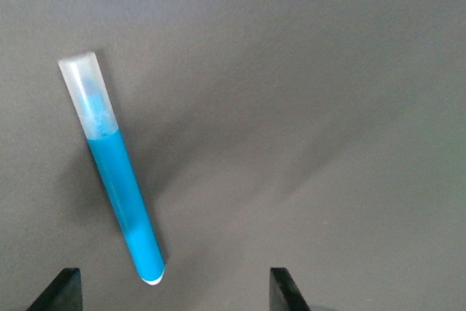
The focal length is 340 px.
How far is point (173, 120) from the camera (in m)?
0.17
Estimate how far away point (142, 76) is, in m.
0.16
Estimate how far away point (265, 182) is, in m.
0.21
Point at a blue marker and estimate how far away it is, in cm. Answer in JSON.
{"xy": [80, 71], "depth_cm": 14.5}
